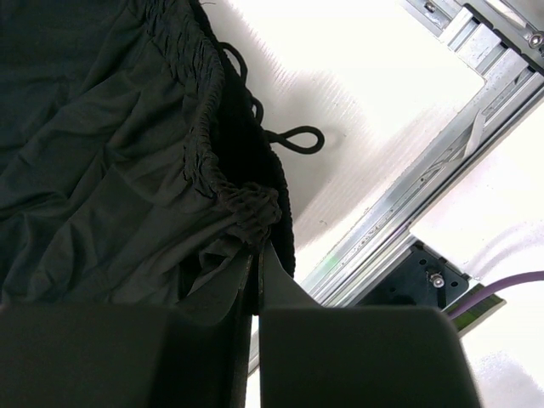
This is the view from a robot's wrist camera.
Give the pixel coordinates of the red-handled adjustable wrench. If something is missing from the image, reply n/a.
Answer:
n/a
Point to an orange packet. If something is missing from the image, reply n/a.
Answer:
n/a
Tell me how far it is between the spot at 439,45 and the spot at 44,48. Measure in cm.
Answer:
30.7
Between the spot at 336,371 and the spot at 304,101, what's closest to the camera?
Answer:
spot at 336,371
From where this photo was taken, how far away is the trousers at 101,170? Measure in cm. If something is missing from the image, reply n/a.
Answer:
29.7
